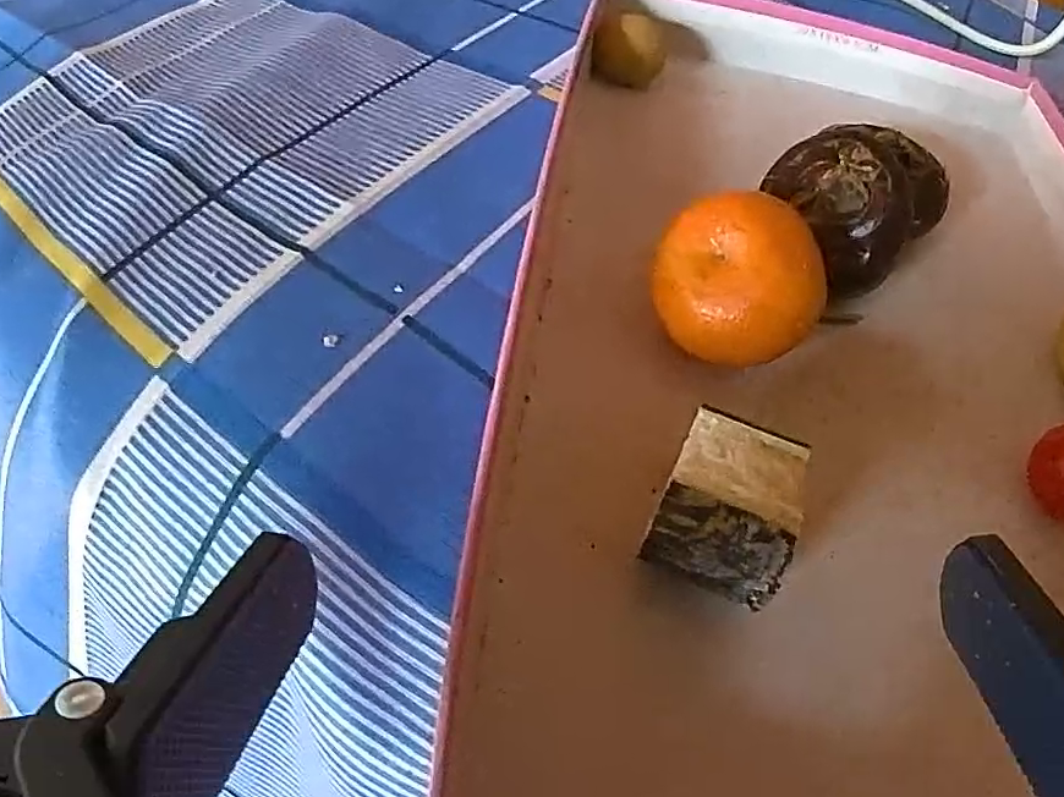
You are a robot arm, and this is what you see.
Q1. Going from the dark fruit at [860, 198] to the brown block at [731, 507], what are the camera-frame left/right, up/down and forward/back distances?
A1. left 4.3cm, down 6.3cm, back 6.4cm

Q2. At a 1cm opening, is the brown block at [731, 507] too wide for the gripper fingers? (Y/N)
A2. Y

